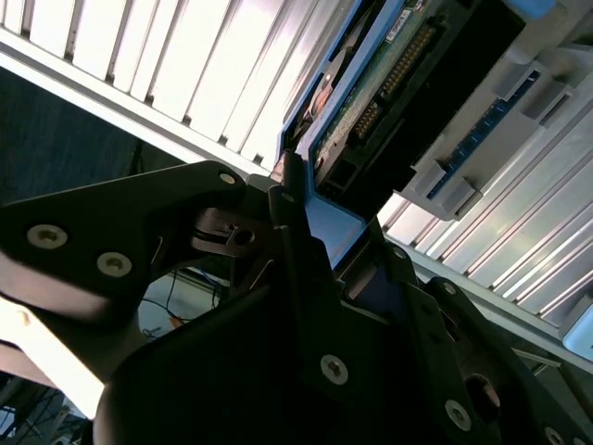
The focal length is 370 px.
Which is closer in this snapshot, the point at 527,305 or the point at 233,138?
the point at 233,138

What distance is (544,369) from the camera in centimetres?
149.9

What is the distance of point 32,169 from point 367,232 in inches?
61.22

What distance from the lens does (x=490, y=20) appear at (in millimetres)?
104

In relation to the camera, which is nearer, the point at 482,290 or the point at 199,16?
the point at 199,16

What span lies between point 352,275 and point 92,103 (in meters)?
0.339

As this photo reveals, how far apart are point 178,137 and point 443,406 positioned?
357mm

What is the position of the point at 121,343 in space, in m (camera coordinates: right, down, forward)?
(-0.033, 0.024, 0.070)

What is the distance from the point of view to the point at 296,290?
0.081 metres

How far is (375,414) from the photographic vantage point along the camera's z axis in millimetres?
70

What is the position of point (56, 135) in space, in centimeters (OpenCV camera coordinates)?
(-82.6, -28.9, 125.3)

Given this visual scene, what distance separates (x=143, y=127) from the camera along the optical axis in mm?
366

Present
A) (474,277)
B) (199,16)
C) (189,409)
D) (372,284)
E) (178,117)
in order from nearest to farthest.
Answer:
(189,409) < (372,284) < (199,16) < (178,117) < (474,277)

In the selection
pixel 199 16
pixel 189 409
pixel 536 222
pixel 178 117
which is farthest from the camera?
pixel 536 222

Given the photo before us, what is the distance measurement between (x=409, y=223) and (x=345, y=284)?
0.285 m

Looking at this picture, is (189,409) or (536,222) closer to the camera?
(189,409)

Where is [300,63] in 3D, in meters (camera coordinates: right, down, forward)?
(0.005, -0.140, 0.328)

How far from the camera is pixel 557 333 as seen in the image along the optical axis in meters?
0.467

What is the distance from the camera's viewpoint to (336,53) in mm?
219

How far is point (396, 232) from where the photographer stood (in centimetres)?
40.7

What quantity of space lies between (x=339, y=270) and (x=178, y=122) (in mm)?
282

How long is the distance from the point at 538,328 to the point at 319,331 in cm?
51.0

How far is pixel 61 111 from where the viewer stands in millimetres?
1207
